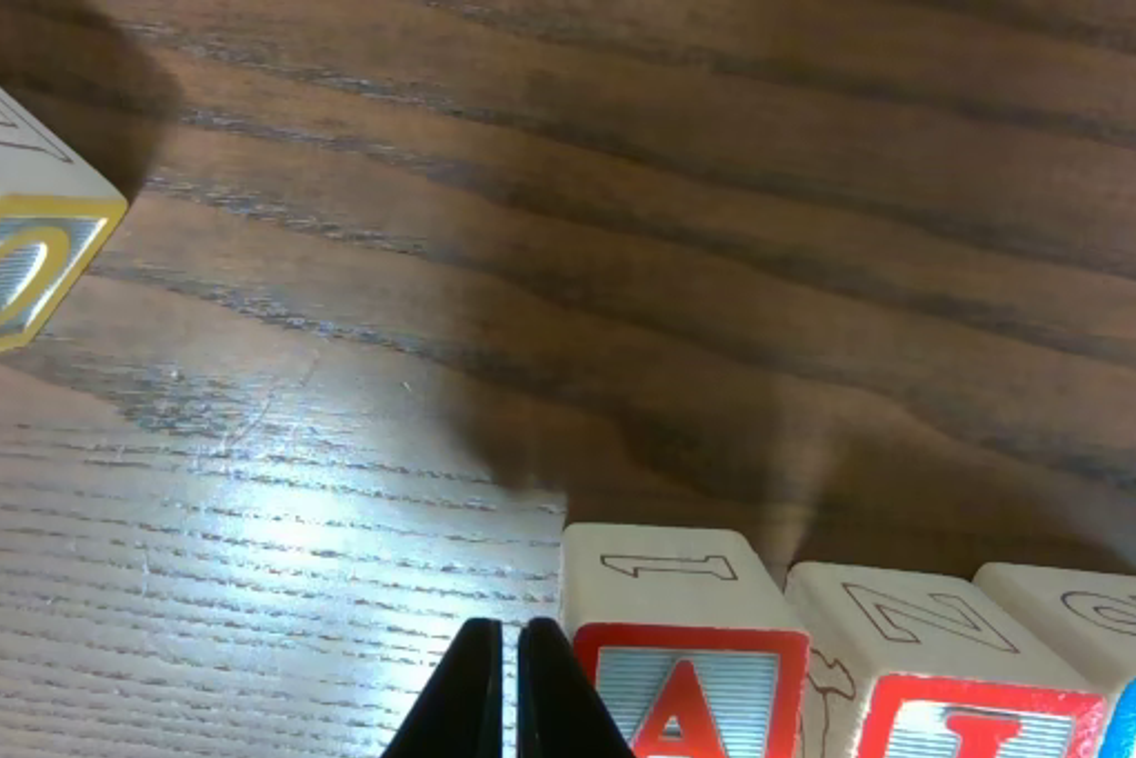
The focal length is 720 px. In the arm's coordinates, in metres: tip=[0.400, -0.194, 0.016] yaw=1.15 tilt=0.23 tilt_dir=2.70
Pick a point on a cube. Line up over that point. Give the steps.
Cube: at (950, 714)
Going straight down, the gripper lands at: (495, 573)
Gap right in the picture ~ 0.056 m
Gap up in the picture ~ -0.003 m
Picture right, in the arm's axes = (cos(yaw), sin(yaw)) = (cos(1.15), sin(1.15)) = (0.408, 0.913)
Picture up, in the arm's axes = (-sin(yaw), cos(yaw)) = (-0.913, 0.408)
Move = gap right * picture right + gap up * picture up = 0.056 * (0.408, 0.913) + (-0.003) * (-0.913, 0.408) = (0.026, 0.050) m
Target = tip + move = (0.400, -0.194) + (0.026, 0.050) = (0.426, -0.144) m
Distance to move = sqrt(0.026**2 + 0.050**2) = 0.056 m
Lined up already (within 0.02 m)? 0.056 >= 0.02, so no
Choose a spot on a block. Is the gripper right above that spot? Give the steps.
Block: at (683, 630)
Going straight down, the gripper lands at: (495, 573)
Gap right in the picture ~ 0.023 m
Gap up in the picture ~ 0.007 m (measured parallel to the ground, though from here the point appears below the landing spot)
Picture right, in the arm's axes = (cos(yaw), sin(yaw)) = (cos(1.15), sin(1.15)) = (0.408, 0.913)
Picture up, in the arm's axes = (-sin(yaw), cos(yaw)) = (-0.913, 0.408)
Move = gap right * picture right + gap up * picture up = 0.023 * (0.408, 0.913) + 0.007 * (-0.913, 0.408) = (0.003, 0.024) m
Target = tip + move = (0.400, -0.194) + (0.003, 0.024) = (0.403, -0.170) m
Distance to move = sqrt(0.003**2 + 0.024**2) = 0.024 m
Lined up (within 0.02 m)? 0.024 >= 0.02, so no
